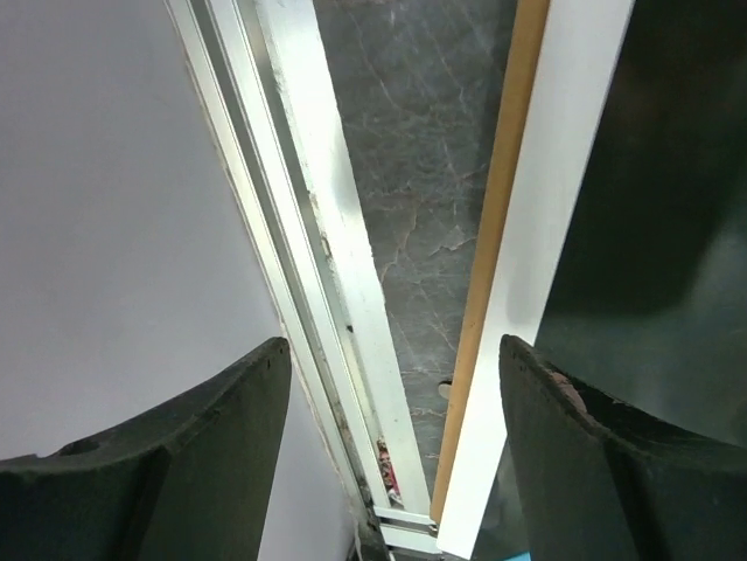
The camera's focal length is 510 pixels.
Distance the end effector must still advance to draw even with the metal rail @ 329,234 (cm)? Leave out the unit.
5.1
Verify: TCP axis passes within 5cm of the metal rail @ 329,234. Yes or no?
yes
